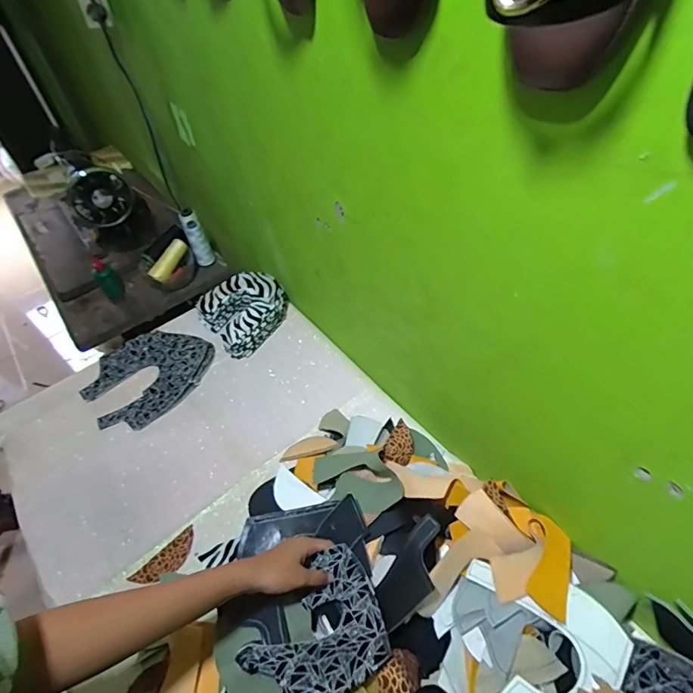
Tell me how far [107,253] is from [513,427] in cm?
103.9

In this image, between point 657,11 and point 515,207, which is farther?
point 515,207

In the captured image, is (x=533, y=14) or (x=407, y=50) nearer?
(x=533, y=14)

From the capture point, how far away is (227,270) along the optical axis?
1.077 meters

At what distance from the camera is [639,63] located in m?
0.242

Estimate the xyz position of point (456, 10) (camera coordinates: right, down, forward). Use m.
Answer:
(0.078, -0.237, 0.309)

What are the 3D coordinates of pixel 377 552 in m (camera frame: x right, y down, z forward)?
(0.042, 0.282, 0.599)

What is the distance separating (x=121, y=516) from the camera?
68.6cm

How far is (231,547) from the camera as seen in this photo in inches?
25.39

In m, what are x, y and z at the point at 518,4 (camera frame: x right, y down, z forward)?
(0.086, -0.171, 0.220)

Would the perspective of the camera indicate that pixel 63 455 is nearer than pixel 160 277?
Yes

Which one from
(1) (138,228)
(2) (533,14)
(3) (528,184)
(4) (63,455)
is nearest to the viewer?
(2) (533,14)

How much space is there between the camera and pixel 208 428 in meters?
0.775

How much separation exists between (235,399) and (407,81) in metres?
0.611

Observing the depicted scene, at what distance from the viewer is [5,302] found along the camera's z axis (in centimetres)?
215.9

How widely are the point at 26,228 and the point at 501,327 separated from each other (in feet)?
4.255

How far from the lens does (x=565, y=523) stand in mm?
572

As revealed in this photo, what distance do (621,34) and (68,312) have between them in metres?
1.102

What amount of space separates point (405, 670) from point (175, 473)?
0.447 meters

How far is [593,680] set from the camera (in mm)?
452

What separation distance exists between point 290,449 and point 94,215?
2.414ft

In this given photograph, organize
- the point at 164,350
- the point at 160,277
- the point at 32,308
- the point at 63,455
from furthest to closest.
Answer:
the point at 32,308, the point at 160,277, the point at 164,350, the point at 63,455

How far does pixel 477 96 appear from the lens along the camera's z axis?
340 millimetres
